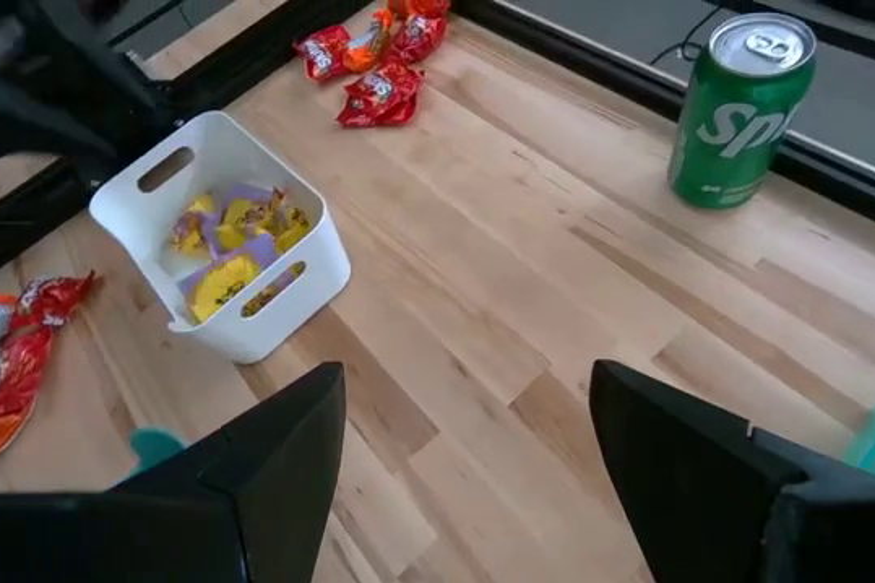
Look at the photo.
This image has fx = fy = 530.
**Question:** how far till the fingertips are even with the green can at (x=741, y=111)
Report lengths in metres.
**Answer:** 0.234 metres

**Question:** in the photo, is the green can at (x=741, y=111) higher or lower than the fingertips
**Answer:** higher

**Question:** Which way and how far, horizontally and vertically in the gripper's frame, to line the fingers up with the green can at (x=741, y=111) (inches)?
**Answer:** right: 7.0 inches, up: 1.9 inches

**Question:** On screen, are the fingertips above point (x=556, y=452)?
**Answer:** yes

